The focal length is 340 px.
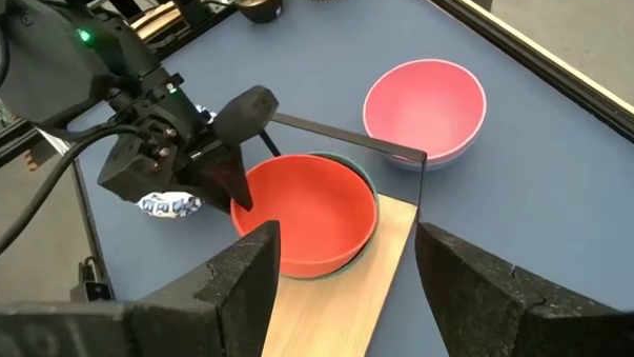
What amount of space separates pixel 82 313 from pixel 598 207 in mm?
516

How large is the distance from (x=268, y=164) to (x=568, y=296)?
1.111 ft

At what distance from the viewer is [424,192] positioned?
0.463m

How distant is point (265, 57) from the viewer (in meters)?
0.646

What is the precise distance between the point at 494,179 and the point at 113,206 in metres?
0.605

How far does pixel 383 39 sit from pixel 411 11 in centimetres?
7.9

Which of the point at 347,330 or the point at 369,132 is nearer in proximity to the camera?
the point at 347,330

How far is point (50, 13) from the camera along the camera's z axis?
204mm

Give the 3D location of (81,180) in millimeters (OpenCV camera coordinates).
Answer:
(-430, 4, 616)

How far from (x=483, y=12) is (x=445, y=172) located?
11.52 inches

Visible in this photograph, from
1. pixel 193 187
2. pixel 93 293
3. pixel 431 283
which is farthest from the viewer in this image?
pixel 93 293

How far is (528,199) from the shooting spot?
1.399ft

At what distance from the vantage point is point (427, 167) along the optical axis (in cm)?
41.9

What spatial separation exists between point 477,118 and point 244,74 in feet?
1.390

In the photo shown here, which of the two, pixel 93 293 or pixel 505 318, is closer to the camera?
pixel 505 318

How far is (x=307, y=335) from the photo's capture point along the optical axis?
15.29 inches

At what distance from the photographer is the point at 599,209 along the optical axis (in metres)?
0.401

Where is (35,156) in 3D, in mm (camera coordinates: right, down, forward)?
(-550, -43, 657)

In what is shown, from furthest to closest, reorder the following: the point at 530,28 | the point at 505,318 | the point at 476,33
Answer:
the point at 530,28
the point at 476,33
the point at 505,318

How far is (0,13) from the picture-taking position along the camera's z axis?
7.67 inches

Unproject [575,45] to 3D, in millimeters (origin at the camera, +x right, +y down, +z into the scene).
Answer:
(1138, -583, 1473)

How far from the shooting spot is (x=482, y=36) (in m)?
0.549

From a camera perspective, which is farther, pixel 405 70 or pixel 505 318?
pixel 405 70
